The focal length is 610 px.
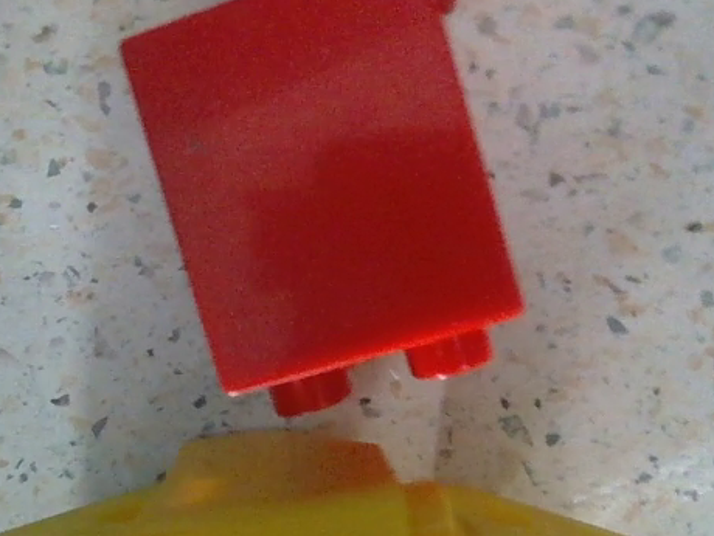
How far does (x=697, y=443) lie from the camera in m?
0.091

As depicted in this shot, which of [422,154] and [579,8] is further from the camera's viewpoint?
[579,8]

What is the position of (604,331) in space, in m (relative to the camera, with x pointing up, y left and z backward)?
(-0.009, -0.036, -0.091)

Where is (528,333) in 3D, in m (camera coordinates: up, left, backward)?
(-0.010, -0.025, -0.091)

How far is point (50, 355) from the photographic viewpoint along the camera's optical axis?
9.3cm

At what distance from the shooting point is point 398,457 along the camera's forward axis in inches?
3.64

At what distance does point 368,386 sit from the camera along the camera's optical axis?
9.2 centimetres

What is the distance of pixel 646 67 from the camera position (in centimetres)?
8.9

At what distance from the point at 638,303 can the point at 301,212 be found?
56 millimetres

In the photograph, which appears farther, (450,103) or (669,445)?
(669,445)

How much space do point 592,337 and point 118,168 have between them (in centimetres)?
7.6

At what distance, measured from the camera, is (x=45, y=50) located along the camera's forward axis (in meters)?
0.091

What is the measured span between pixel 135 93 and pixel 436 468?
0.067 metres

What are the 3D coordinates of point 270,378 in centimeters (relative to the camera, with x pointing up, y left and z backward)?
(-1.1, 0.9, -6.1)

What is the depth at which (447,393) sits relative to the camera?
9.2cm

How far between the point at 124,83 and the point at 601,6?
2.77 inches

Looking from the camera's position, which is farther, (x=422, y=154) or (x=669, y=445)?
(x=669, y=445)

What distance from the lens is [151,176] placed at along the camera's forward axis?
92mm

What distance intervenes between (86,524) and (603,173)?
8.4 cm

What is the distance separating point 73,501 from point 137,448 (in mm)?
15

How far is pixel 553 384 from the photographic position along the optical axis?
3.60 inches
